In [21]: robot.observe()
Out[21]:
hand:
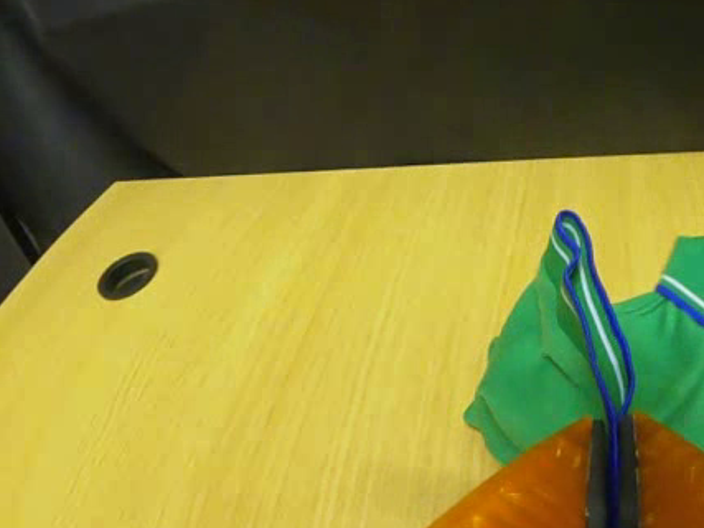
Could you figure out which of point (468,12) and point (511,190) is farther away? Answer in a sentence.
Point (511,190) is the more distant one.
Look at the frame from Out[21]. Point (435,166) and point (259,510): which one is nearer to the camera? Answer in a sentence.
Point (259,510) is closest.
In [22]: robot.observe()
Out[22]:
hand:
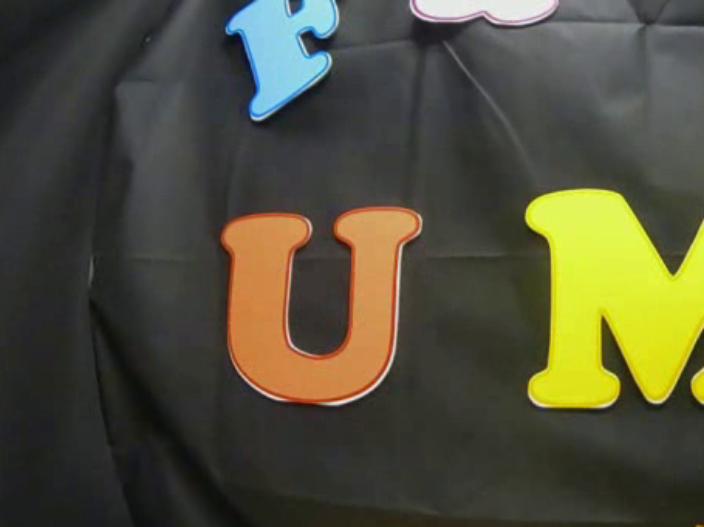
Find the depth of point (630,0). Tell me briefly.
Maybe 520 millimetres.
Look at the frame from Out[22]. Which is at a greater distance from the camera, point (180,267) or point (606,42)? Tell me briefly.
point (180,267)
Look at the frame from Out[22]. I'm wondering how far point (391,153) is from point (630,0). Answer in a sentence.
My estimate is 408 millimetres.
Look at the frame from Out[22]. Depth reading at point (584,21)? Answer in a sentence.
That's 546 millimetres.
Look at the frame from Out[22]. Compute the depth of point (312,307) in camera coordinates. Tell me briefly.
Depth: 680 millimetres.
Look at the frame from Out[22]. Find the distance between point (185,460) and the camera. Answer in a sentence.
It's 784 millimetres away.
